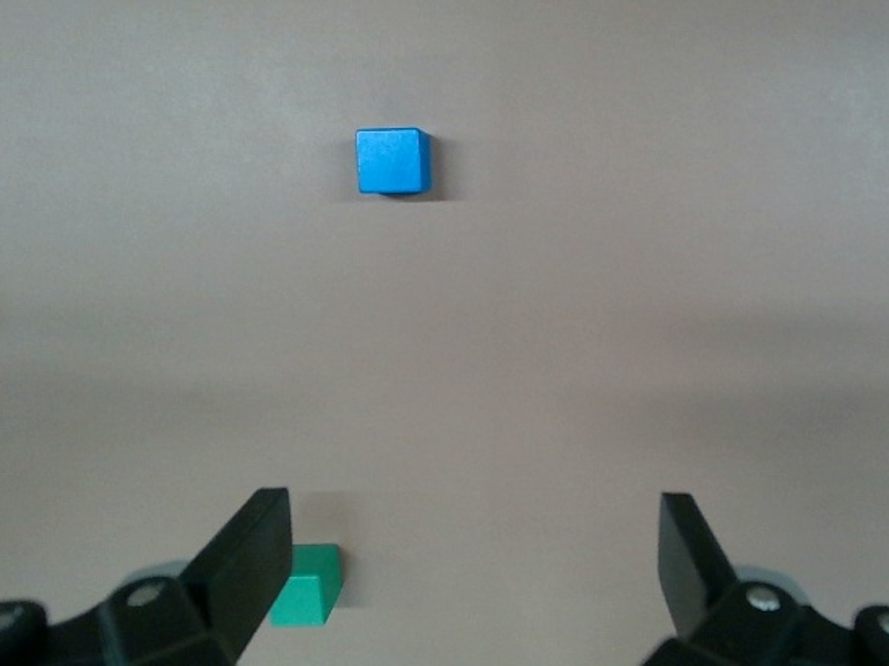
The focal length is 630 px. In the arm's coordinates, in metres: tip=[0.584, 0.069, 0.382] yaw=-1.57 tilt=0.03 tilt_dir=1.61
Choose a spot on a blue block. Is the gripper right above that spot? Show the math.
Blue block: pixel (393, 161)
Spot straight below the gripper: (520, 296)
Error right in the image ≈ -0.096 m
Error up in the image ≈ 0.114 m
Image right, in the arm's axes = (cos(yaw), sin(yaw)) = (cos(-1.57), sin(-1.57)) = (0.001, -1.000)
Image up, in the arm's axes = (-sin(yaw), cos(yaw)) = (1.000, 0.001)
Move = error right · image right + error up · image up = -0.096 · (0.001, -1.000) + 0.114 · (1.000, 0.001) = (0.114, 0.096) m
Target = tip + move = (0.584, 0.069) + (0.114, 0.096) = (0.698, 0.165) m
Length of the move = √(0.114² + 0.096²) = 0.149 m
Lined up (within 0.02 m)? 0.149 ≥ 0.02, so no
